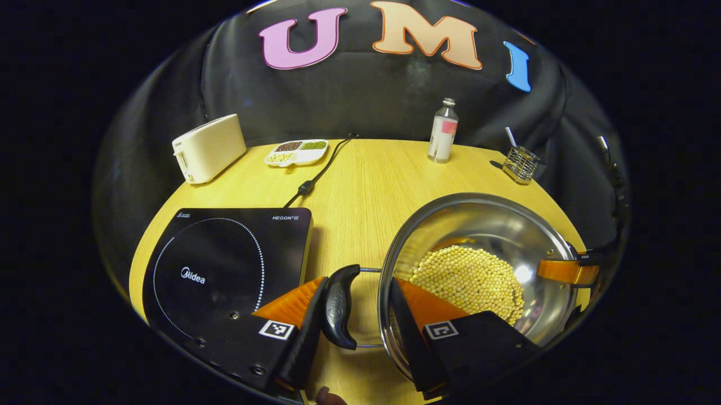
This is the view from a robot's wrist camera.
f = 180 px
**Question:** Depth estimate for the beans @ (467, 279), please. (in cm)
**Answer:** ~16.3 centimetres

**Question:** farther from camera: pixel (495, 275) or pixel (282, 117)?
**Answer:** Pixel (282, 117)

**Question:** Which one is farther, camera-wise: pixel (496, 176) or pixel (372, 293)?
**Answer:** Pixel (496, 176)

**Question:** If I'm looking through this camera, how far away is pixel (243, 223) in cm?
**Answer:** ~17.7 centimetres

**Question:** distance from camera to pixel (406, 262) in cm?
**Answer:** ~15.7 centimetres

